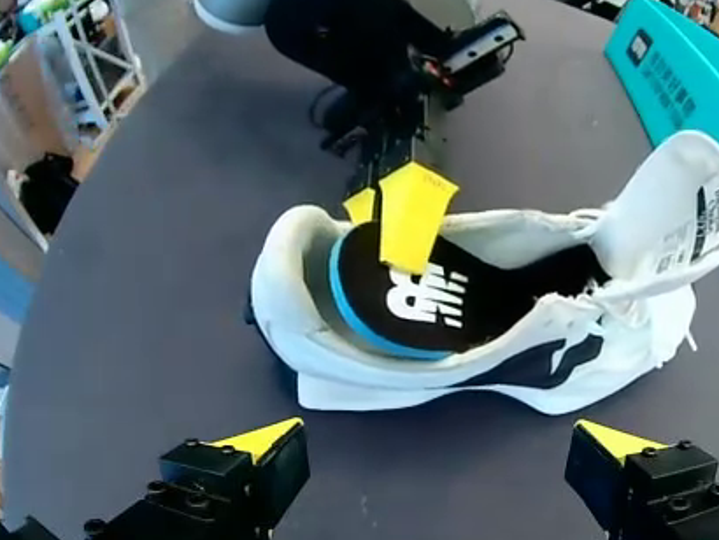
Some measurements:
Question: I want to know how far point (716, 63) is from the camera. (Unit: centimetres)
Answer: 35.4

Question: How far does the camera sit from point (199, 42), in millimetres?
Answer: 429

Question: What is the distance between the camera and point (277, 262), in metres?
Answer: 0.133

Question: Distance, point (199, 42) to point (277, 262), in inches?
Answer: 19.3

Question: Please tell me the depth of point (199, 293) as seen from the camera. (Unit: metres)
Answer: 0.249

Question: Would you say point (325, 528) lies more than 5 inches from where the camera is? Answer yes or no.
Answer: yes

